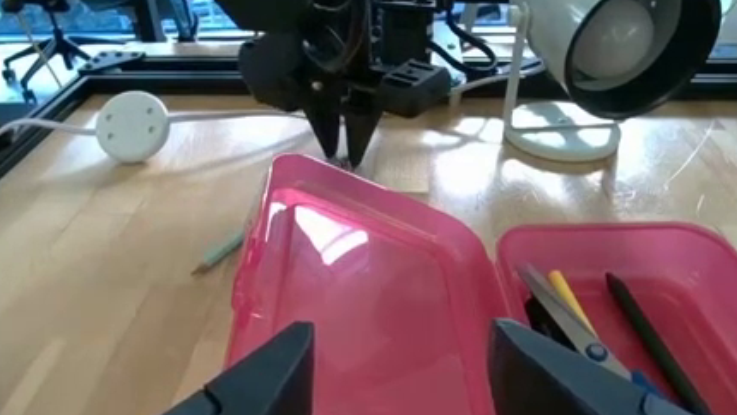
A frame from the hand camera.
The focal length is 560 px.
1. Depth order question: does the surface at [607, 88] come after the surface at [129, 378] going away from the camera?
yes
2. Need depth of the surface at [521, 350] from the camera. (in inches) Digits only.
3.5
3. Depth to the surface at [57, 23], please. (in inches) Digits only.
111.6
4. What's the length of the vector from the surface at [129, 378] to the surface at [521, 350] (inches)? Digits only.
10.9
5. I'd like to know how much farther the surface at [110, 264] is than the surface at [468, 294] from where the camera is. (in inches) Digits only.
2.5
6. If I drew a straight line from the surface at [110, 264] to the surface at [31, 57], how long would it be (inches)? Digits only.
134.7
